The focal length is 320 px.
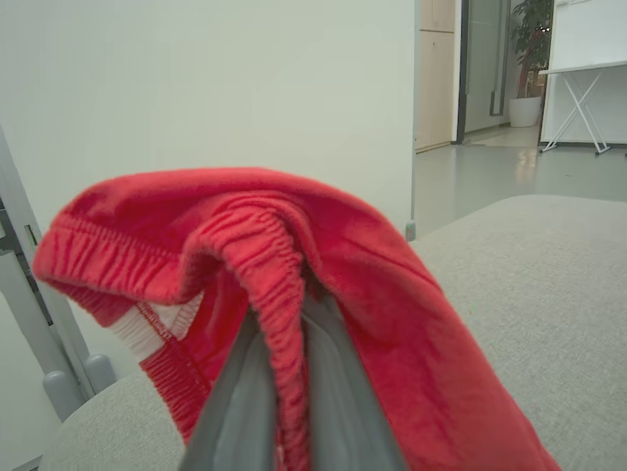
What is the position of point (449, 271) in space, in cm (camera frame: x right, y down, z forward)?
(19.7, 5.2, 49.0)

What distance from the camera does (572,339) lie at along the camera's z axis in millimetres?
337

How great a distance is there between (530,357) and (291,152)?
0.567 m

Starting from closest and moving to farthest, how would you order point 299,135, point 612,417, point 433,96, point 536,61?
point 612,417 < point 299,135 < point 433,96 < point 536,61

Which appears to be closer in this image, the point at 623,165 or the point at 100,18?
the point at 100,18

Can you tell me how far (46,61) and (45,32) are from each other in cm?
4.1

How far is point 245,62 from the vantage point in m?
0.612

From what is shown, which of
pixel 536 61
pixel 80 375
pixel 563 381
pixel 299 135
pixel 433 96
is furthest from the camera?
pixel 536 61

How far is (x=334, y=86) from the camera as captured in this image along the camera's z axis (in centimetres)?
75.5

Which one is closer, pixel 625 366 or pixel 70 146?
pixel 625 366

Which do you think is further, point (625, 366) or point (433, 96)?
point (433, 96)

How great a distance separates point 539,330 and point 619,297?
12.9cm

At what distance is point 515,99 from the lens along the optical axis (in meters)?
4.333

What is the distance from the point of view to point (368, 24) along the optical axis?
2.553ft

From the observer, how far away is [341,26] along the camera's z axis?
734mm

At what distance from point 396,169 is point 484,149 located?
126.17 inches

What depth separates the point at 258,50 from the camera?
0.623 m

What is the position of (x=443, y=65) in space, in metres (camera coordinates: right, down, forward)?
(1.460, -1.918, 3.722)

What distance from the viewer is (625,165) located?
253.8 cm

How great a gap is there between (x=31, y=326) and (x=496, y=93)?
514.5cm

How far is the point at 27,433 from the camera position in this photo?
506 mm

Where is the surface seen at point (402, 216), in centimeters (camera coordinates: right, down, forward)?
(27.5, -5.7, 103.3)

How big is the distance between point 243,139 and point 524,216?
1.886 feet
